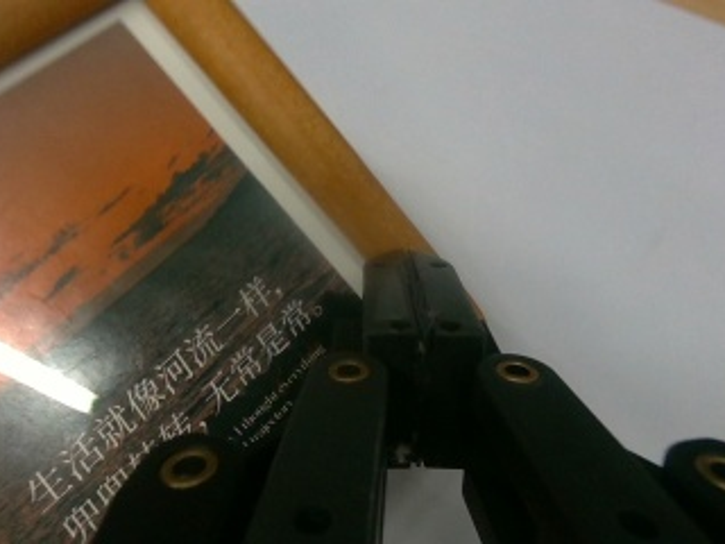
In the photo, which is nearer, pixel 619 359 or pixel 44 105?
pixel 44 105

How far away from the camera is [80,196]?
9.3cm

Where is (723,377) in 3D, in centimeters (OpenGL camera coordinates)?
(10.3, -3.0, -14.1)

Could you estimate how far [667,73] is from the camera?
20.1cm

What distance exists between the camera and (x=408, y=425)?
77mm

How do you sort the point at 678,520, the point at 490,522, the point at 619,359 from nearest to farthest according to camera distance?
1. the point at 678,520
2. the point at 490,522
3. the point at 619,359

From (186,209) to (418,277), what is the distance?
4.7cm

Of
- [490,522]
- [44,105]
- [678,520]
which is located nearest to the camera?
[678,520]

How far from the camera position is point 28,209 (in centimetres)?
9.1

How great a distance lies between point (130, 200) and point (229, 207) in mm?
19

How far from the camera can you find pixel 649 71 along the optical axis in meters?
0.201

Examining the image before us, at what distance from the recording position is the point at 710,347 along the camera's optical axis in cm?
14.5

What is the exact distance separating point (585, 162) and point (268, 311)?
0.136 metres

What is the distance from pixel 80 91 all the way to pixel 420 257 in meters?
0.077

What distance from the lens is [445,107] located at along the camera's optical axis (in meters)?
0.186

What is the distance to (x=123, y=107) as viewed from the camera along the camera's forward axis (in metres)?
0.099

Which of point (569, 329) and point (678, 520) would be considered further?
point (569, 329)

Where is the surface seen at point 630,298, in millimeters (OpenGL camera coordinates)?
(82, -8, -151)

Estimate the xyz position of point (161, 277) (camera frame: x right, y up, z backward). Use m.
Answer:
(-0.037, -0.001, -0.091)

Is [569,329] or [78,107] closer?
[78,107]

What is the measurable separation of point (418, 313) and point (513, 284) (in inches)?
3.08

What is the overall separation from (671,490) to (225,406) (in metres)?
0.069

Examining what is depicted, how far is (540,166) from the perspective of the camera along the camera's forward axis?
17.4 centimetres
